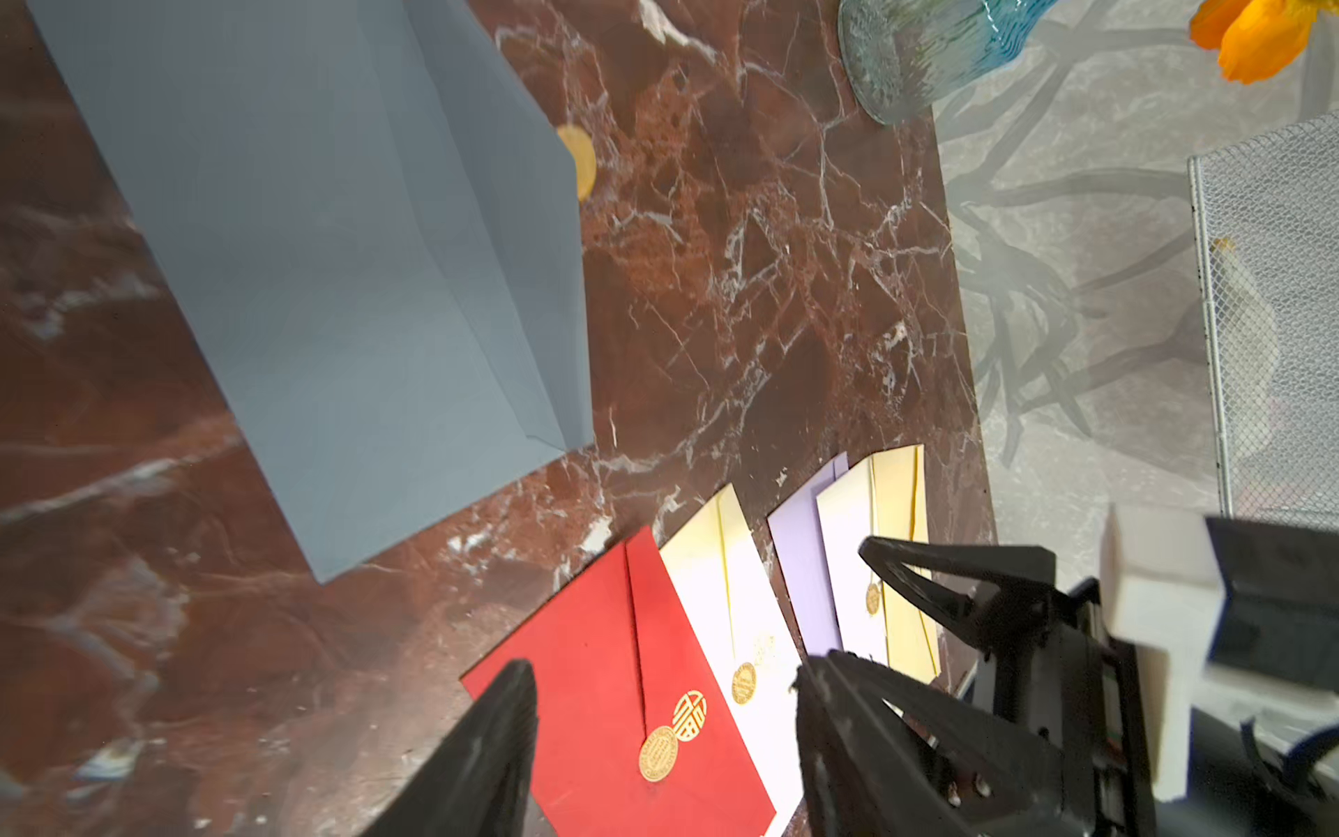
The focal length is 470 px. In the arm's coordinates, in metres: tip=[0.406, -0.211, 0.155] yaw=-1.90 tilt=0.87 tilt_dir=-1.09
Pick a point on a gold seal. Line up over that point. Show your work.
Gold seal: pixel (657, 757)
Where the gripper would land: (460, 571)
Error right in the picture ~ 0.111 m
Error up in the picture ~ -0.109 m
Picture right, in the arm's axes = (cos(yaw), sin(yaw)) = (cos(-1.90), sin(-1.90)) = (-0.323, -0.946)
Picture up, in the arm's axes = (-sin(yaw), cos(yaw)) = (0.946, -0.323)
Move = error right * picture right + error up * picture up = 0.111 * (-0.323, -0.946) + (-0.109) * (0.946, -0.323) = (-0.139, -0.070) m
Goal = tip + move = (0.406, -0.211) + (-0.139, -0.070) = (0.267, -0.281) m
Length of the move = sqrt((-0.139)**2 + (-0.070)**2) = 0.156 m
Already lined up (within 0.02 m)? 0.156 >= 0.02, so no
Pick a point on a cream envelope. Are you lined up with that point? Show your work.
Cream envelope: pixel (872, 501)
Where the gripper would land: (460, 571)
Error right in the picture ~ 0.348 m
Error up in the picture ~ 0.017 m
Picture right, in the arm's axes = (cos(yaw), sin(yaw)) = (cos(-1.90), sin(-1.90)) = (-0.323, -0.946)
Picture up, in the arm's axes = (-sin(yaw), cos(yaw)) = (0.946, -0.323)
Move = error right * picture right + error up * picture up = 0.348 * (-0.323, -0.946) + 0.017 * (0.946, -0.323) = (-0.096, -0.335) m
Goal = tip + move = (0.406, -0.211) + (-0.096, -0.335) = (0.310, -0.546) m
Length of the move = sqrt((-0.096)**2 + (-0.335)**2) = 0.348 m
Lined up (within 0.02 m)? 0.348 >= 0.02, so no
